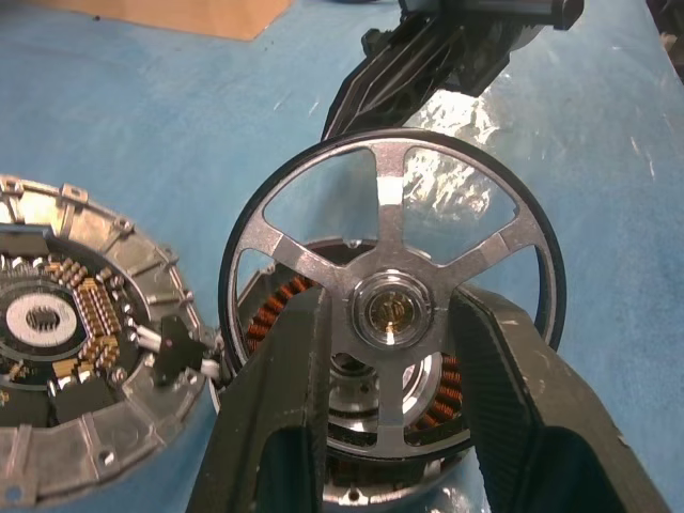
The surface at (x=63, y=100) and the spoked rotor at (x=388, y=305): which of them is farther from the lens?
The surface at (x=63, y=100)

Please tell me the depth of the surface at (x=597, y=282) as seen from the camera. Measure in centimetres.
About 19.3 centimetres

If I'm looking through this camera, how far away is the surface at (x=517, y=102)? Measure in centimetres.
About 29.2 centimetres

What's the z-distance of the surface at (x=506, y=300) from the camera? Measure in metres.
About 0.083 metres

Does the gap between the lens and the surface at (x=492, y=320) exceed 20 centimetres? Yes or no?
No

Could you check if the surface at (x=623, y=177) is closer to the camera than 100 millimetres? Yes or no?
No

